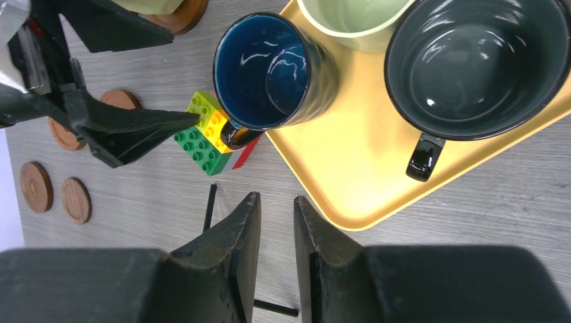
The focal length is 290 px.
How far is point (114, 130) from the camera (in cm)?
19.8
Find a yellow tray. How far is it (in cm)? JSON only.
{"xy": [345, 151], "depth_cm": 29.1}
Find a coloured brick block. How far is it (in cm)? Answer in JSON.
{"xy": [205, 104], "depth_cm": 29.6}
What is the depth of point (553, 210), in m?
0.225
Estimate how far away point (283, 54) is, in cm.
28.3
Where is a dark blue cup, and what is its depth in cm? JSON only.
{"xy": [276, 77], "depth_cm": 29.6}
